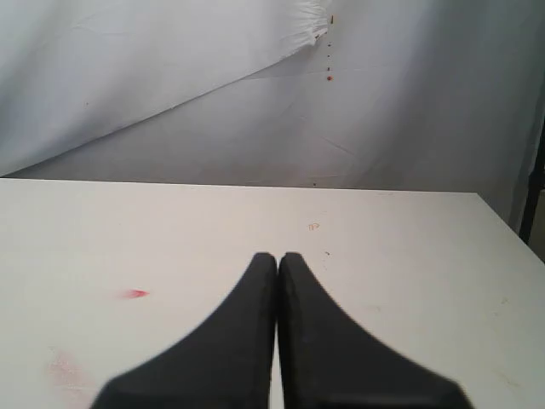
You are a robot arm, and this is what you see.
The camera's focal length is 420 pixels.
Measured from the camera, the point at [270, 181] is 0.919 m away.
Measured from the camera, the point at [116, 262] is 0.499 m away.
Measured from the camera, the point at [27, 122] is 0.856 m away.
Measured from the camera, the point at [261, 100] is 0.839 m away.
